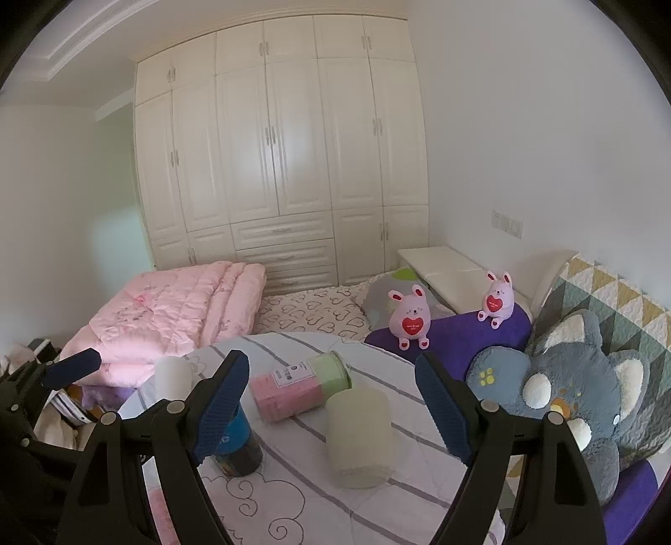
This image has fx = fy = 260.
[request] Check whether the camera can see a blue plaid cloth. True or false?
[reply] false
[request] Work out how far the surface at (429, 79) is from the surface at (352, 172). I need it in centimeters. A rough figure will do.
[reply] Best guess: 97 centimeters.
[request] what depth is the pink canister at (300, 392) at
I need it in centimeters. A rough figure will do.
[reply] About 31 centimeters.
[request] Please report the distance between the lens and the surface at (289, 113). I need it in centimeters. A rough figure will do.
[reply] It's about 155 centimeters away.
